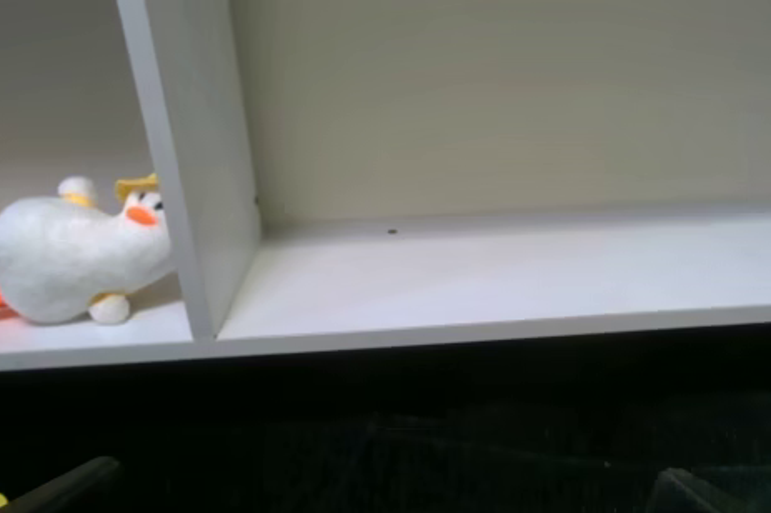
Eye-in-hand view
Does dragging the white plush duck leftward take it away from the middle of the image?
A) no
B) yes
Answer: B
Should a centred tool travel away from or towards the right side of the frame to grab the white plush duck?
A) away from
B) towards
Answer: A
